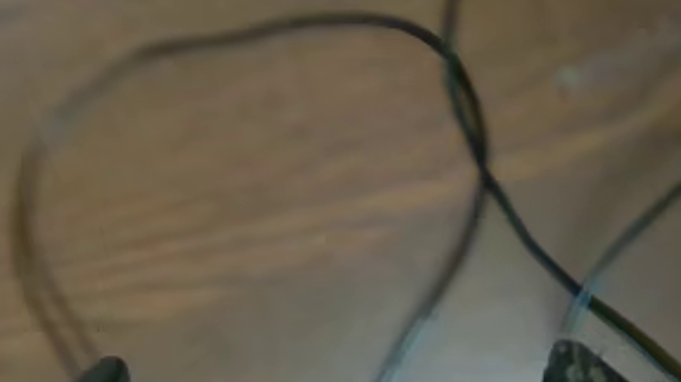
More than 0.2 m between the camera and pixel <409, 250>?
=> Yes.
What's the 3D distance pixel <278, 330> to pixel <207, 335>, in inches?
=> About 1.8 in.
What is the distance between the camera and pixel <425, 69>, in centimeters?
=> It's roughly 42.6 cm from the lens.
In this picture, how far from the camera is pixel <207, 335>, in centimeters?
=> Roughly 45.5 cm from the viewpoint.
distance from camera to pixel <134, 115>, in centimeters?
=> I'd say 47.3 cm.
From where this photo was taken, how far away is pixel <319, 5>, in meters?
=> 0.444 m, roughly.
